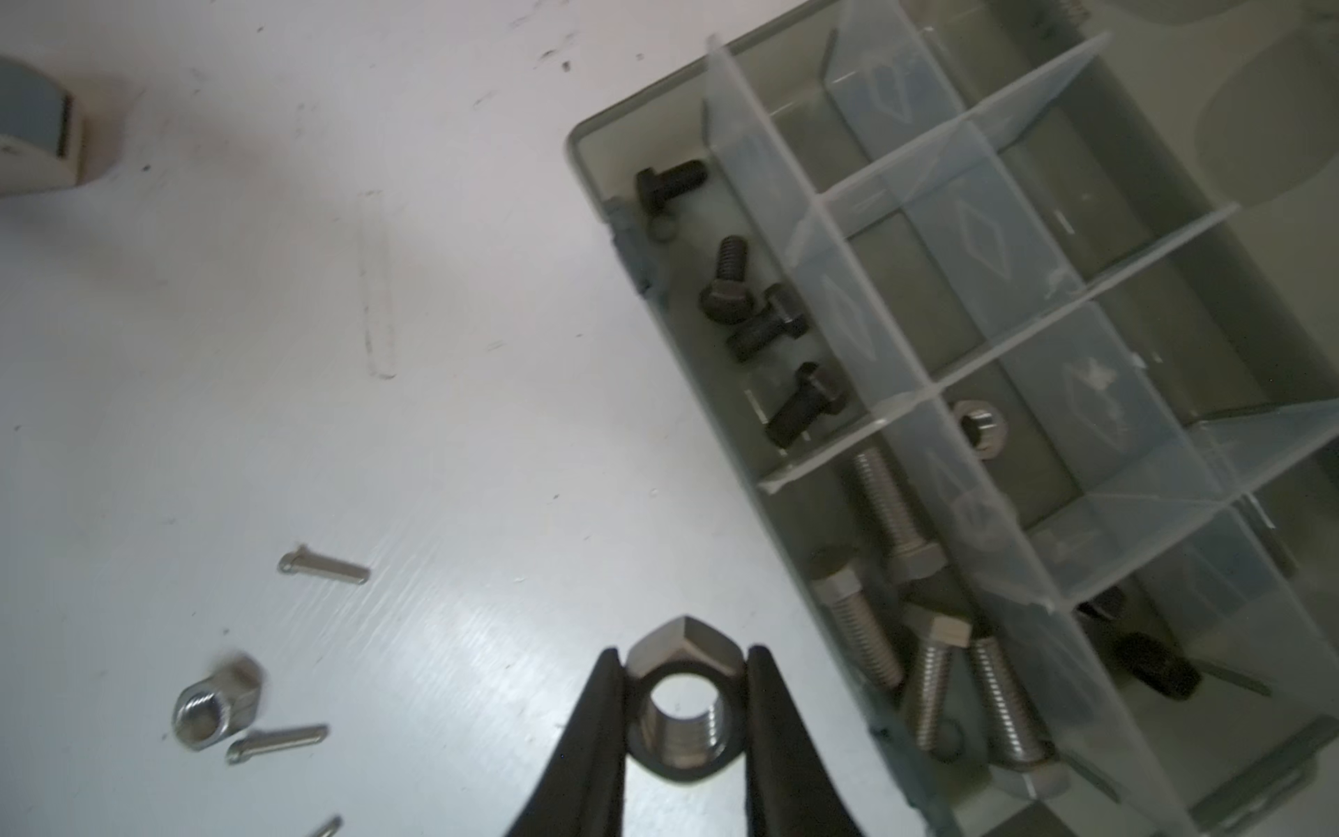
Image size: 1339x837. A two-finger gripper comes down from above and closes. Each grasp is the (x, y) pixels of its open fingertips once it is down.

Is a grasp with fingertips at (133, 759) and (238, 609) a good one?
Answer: No

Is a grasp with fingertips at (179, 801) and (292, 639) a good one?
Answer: Yes

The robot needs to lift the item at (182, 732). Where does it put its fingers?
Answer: [[184, 781], [282, 656]]

